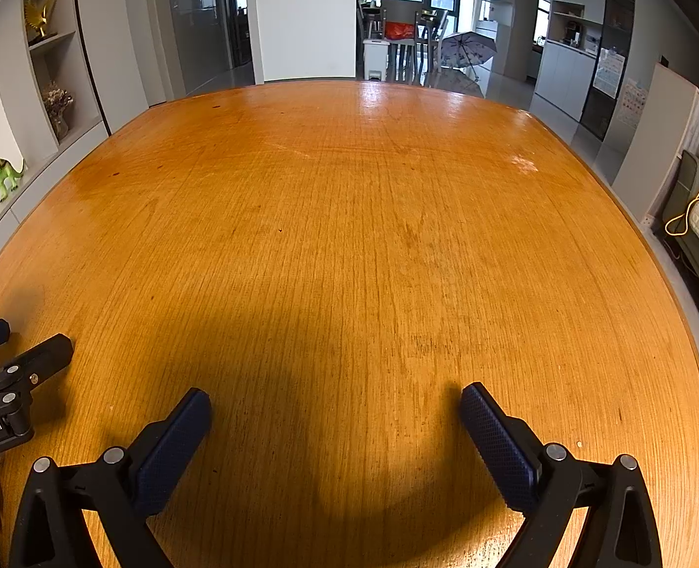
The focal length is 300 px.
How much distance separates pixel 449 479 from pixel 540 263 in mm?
144

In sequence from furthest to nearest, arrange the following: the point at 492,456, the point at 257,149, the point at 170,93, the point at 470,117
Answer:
the point at 170,93 > the point at 470,117 > the point at 257,149 > the point at 492,456

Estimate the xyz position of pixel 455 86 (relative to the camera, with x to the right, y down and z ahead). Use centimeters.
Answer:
(114.5, -210.2, 256.0)

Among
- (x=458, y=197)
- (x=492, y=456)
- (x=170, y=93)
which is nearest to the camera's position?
(x=492, y=456)

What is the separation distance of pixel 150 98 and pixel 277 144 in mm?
2946

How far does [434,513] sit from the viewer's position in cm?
8.3

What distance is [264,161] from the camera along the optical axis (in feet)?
0.76

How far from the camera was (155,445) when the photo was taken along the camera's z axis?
65mm

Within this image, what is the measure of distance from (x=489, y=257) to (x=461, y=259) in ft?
0.07

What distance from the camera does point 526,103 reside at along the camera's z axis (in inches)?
100.60

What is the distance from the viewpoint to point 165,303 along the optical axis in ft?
0.46

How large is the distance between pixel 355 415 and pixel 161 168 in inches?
11.07

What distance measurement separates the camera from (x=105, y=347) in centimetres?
11.9

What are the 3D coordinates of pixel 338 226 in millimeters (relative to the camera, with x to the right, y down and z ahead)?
(-6, -34, 178)

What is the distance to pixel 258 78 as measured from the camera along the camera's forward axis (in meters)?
2.13

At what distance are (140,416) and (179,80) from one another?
3.18 meters

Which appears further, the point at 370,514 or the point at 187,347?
the point at 187,347

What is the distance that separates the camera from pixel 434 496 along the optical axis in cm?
8.8

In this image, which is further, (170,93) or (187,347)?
(170,93)

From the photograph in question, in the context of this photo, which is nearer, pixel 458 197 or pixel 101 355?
pixel 101 355

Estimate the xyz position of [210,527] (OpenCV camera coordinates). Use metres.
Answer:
(-0.050, 0.089, 0.075)

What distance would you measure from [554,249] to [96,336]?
29.7cm

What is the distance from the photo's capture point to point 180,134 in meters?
0.30
